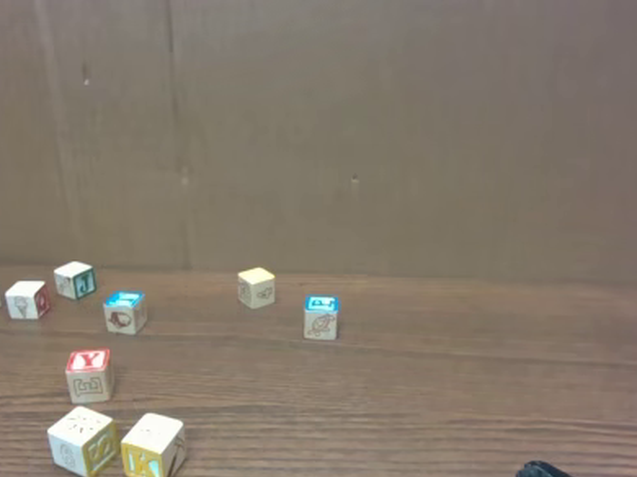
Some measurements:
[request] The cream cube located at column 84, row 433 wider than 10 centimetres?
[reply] Nope
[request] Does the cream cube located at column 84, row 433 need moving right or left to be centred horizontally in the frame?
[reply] Right
